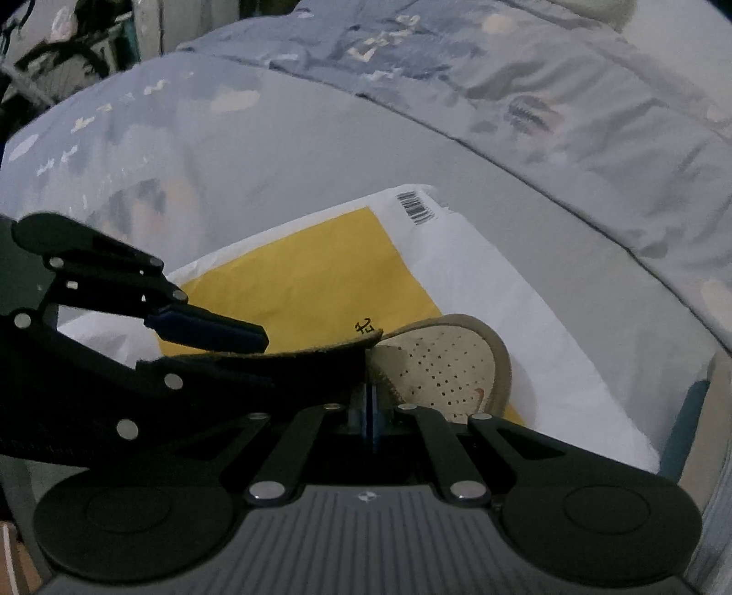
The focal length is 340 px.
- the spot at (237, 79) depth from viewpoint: 19.3 inches
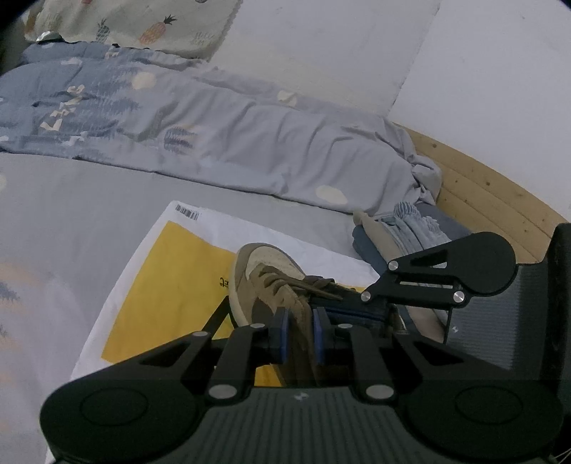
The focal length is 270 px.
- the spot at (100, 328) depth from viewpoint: 6.0 inches
